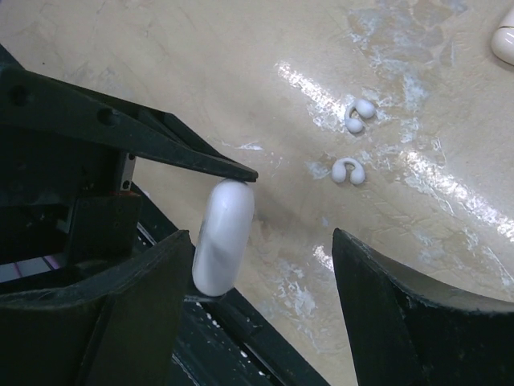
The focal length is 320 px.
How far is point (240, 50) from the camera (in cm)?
31.8
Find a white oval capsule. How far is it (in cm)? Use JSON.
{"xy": [223, 236], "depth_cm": 16.8}
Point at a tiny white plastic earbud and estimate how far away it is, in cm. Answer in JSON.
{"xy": [357, 176], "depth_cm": 26.2}
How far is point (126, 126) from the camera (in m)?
0.151
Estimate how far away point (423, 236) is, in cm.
25.2
